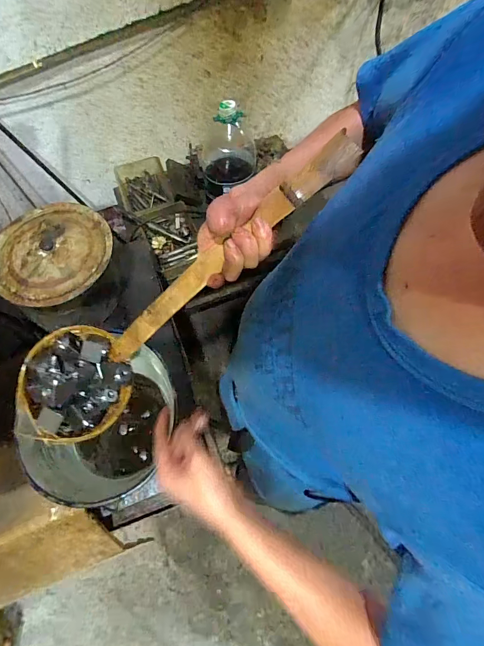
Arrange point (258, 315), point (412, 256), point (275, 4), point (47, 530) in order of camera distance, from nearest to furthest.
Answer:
1. point (412, 256)
2. point (258, 315)
3. point (47, 530)
4. point (275, 4)

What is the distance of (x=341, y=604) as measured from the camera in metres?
0.347

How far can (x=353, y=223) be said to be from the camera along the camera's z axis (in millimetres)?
271

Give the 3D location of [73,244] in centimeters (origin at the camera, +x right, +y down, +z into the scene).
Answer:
(-35.7, -17.2, 66.5)

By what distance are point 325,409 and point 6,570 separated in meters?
0.687

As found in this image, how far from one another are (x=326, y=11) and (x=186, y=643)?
82.67 inches

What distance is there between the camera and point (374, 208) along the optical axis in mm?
254

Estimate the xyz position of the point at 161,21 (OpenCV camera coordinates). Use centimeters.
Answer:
(-24.6, -92.7, 92.6)

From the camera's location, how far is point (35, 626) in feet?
3.667

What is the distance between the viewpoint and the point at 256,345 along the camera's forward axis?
41.0cm

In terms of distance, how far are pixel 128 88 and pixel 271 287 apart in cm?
110.7

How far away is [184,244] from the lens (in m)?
1.132

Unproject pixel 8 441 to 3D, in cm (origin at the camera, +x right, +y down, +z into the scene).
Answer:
(-45.5, 22.2, 63.4)

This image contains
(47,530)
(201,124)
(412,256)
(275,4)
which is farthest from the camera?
(201,124)

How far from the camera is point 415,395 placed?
22.8 cm

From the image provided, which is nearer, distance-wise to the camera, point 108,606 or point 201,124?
point 108,606

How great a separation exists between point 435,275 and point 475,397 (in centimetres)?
6.5

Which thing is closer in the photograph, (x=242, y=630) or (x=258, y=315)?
(x=258, y=315)

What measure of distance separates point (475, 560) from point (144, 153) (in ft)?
4.851

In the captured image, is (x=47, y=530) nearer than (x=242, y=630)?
Yes

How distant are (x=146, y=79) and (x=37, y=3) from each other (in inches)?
15.22

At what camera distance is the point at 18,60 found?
2.692 ft

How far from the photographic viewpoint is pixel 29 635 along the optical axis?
1.113 meters
